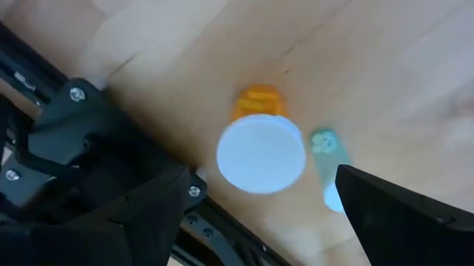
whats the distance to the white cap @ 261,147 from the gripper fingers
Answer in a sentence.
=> Distance from the claw tips to the white cap @ 261,147 is estimated at 2.0 cm.
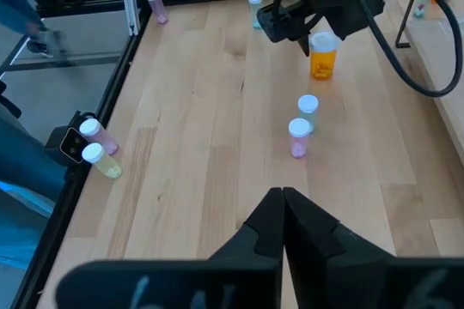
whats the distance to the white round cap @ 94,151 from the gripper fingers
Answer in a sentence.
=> Distance from the claw tips to the white round cap @ 94,151 is estimated at 34.6 cm.
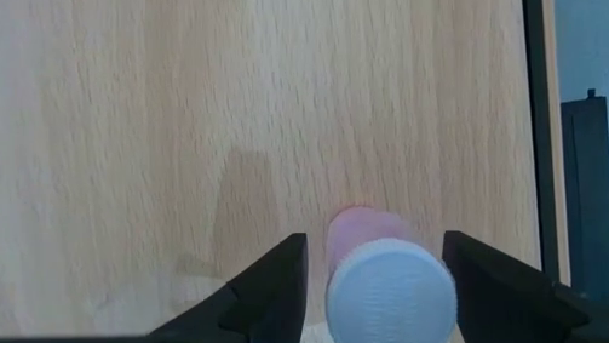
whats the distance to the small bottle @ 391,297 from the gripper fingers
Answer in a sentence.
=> Distance from the claw tips to the small bottle @ 391,297 is estimated at 3.6 cm.
